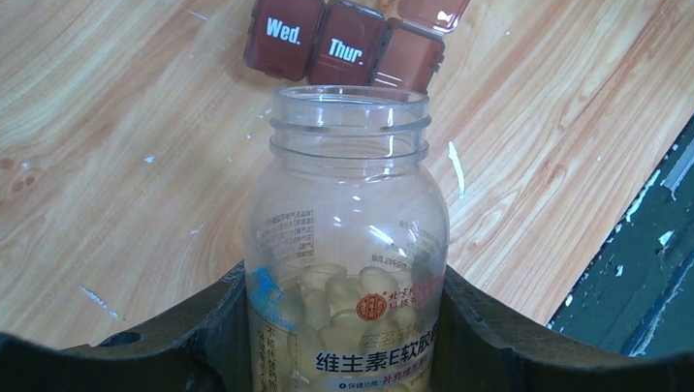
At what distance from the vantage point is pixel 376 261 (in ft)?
0.269

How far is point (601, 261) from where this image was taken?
267mm

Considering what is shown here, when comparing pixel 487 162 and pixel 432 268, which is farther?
pixel 487 162

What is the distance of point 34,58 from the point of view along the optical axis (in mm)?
186

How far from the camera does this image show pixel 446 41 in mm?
236

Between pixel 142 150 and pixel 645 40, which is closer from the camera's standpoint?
pixel 142 150

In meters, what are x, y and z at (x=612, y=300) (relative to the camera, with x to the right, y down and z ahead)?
(0.174, 0.069, 0.270)

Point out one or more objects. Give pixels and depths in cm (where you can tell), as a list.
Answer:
- containers (337,46): 19.2 cm
- clear uncapped bottle (347,196)

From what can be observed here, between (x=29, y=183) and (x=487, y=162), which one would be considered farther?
(x=487, y=162)

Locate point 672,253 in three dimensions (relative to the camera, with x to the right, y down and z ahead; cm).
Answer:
(22.3, 3.9, 28.2)

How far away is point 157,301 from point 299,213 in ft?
0.499

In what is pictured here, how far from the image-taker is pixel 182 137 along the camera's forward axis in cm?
20.2

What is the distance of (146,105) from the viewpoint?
19.8 centimetres

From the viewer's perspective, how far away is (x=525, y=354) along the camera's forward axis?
2.54 inches

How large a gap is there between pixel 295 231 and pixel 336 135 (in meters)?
0.021

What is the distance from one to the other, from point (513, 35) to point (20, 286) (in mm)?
285

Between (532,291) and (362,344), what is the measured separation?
20.5cm

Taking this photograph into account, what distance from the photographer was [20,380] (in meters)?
0.035
